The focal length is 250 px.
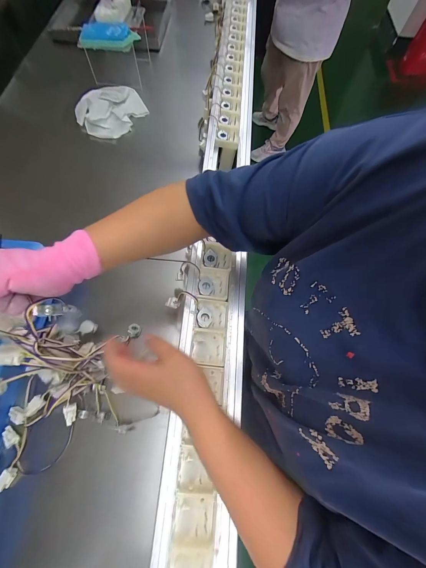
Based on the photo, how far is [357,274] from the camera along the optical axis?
0.206 meters

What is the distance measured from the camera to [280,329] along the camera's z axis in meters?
0.267

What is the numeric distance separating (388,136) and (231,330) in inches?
11.85

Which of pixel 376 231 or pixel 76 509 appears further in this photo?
pixel 76 509

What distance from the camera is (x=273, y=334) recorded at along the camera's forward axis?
0.908 ft

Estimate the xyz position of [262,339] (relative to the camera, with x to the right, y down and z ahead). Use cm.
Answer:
(6.1, 6.8, 30.6)

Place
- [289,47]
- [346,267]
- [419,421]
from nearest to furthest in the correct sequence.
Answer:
[419,421]
[346,267]
[289,47]

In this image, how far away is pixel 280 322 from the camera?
0.266m

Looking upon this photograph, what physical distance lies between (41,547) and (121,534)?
0.607ft

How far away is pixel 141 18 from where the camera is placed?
78.9 cm

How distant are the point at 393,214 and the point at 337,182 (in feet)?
0.160

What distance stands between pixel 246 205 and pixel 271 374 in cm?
19.4

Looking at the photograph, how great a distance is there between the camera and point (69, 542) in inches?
24.99

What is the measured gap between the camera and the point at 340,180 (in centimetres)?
20.0

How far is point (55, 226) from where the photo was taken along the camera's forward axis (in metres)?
1.688

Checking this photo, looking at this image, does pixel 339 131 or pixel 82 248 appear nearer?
pixel 339 131

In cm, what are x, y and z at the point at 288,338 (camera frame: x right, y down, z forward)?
(7.8, 5.7, 26.1)

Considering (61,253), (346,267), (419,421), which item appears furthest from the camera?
(61,253)

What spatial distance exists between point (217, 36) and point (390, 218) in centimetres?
106.2

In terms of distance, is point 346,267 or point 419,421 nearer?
point 419,421

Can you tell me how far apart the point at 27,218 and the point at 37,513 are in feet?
5.085

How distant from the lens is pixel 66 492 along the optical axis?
26.76 inches

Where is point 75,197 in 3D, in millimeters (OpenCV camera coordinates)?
(-879, -557, 1605)
